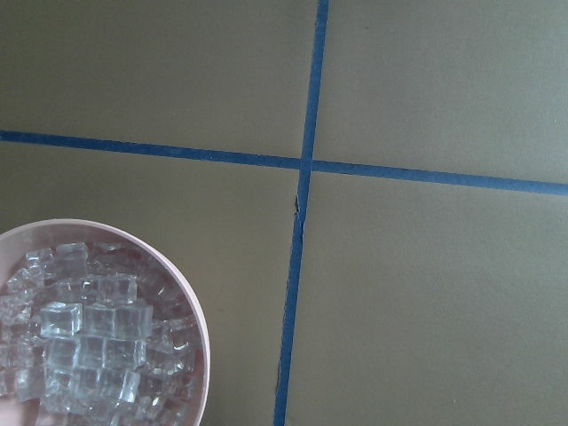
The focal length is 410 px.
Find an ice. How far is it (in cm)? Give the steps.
Position in the image: (62, 319)
Edge pixels: (41, 319), (81, 319)
Size in pixels = 81 - 41 = 40 px
Actual size: about 3.0 cm
Depth = focal length * actual size / size in pixels = 410 * 3.0 / 40 = 30.8 cm
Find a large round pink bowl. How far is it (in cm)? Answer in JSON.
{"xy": [36, 235], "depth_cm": 30.2}
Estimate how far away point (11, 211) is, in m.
0.386
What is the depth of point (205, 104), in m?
0.384
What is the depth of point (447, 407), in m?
0.364
